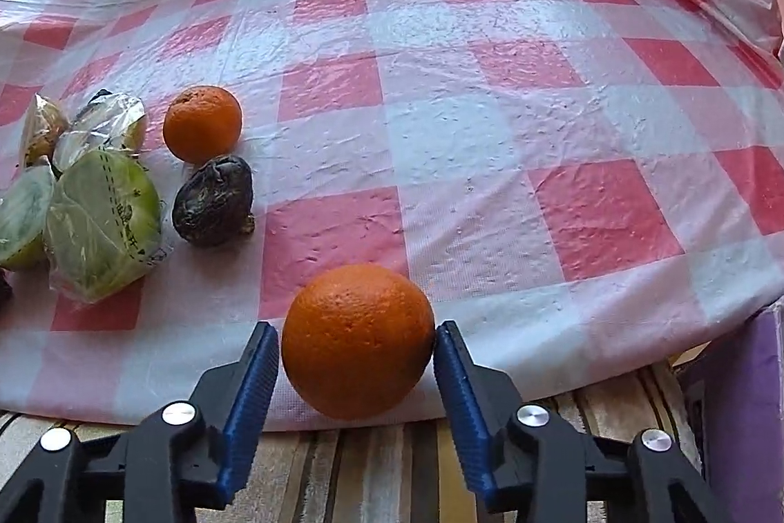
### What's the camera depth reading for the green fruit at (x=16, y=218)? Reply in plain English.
Around 16.6 cm.

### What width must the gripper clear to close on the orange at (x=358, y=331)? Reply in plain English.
That'd be about 3.9 cm.

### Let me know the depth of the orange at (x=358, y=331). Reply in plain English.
It's 10.2 cm away.

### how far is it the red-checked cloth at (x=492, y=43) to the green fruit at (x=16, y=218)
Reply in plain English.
Approximately 28.5 cm.

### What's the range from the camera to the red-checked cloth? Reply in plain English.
The camera is 23.1 cm from the red-checked cloth.

